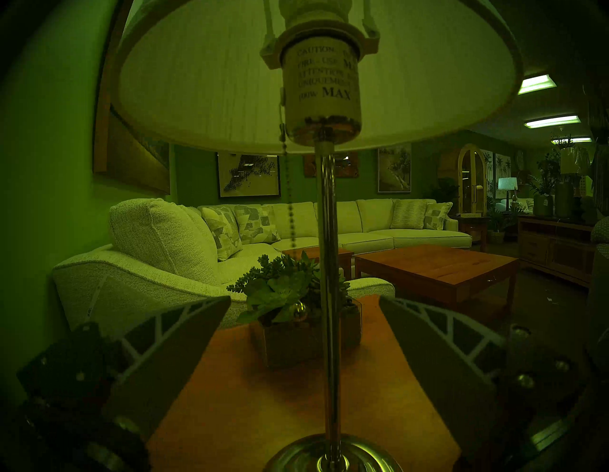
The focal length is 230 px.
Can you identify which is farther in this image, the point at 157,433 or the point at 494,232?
the point at 494,232

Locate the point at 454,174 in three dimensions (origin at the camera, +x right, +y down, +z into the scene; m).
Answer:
(2.530, -1.015, 3.623)

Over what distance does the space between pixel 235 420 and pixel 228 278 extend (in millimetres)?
1043

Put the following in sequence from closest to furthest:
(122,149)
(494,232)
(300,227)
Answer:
(122,149), (300,227), (494,232)

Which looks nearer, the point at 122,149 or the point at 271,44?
the point at 271,44

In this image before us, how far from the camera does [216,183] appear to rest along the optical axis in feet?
8.370

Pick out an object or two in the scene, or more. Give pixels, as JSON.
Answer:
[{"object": "string", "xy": [291, 214]}]

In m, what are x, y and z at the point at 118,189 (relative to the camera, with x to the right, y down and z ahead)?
(-0.789, -0.196, 0.890)

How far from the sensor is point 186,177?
8.016 ft

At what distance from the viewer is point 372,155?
3.241 m

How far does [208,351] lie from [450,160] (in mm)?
4431

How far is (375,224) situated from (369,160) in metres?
0.965

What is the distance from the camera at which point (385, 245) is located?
7.917ft

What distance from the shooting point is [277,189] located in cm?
278.9

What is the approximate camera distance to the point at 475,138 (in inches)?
162.47

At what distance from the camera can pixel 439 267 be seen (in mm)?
1447

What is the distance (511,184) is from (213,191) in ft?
19.615

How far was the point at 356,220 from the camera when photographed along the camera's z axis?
2.908 meters
